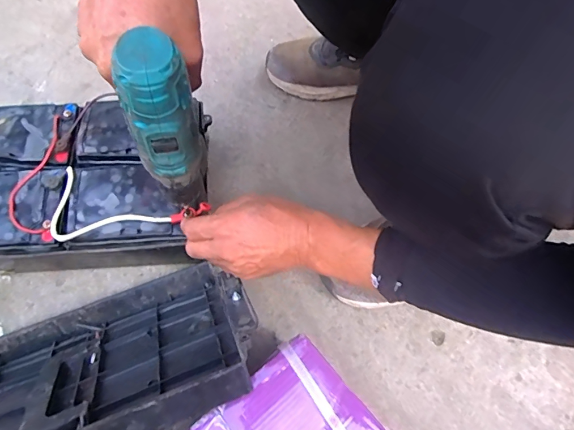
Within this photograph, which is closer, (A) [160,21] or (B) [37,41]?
(A) [160,21]

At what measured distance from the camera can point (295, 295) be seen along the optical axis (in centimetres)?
53.4

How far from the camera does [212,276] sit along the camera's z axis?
520 mm

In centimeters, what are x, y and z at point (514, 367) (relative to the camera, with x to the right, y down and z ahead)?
(27.8, 18.8, 52.2)

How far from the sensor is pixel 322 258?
14.93 inches

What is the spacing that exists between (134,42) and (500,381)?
1.773 ft

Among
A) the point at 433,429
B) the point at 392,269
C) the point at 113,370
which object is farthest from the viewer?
the point at 433,429

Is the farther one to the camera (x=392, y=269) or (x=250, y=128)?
(x=250, y=128)

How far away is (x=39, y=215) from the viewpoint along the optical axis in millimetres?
444

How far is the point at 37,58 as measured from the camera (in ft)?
2.171

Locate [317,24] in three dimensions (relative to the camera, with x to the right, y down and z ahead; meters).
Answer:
(0.038, -0.246, 0.526)

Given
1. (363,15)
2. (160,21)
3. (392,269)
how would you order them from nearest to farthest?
1. (160,21)
2. (392,269)
3. (363,15)

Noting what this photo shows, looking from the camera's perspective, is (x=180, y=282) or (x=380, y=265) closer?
(x=380, y=265)

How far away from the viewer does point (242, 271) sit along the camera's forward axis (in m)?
0.391

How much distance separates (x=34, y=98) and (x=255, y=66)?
36.9 cm

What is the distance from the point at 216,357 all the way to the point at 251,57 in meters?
0.522

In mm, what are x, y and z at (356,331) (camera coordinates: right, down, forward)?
(87, 148, 524)

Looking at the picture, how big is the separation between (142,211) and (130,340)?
0.488 ft

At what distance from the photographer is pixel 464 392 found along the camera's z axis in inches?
19.79

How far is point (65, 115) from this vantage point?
0.499 metres

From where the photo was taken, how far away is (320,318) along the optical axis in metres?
0.526

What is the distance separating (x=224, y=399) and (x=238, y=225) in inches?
5.95
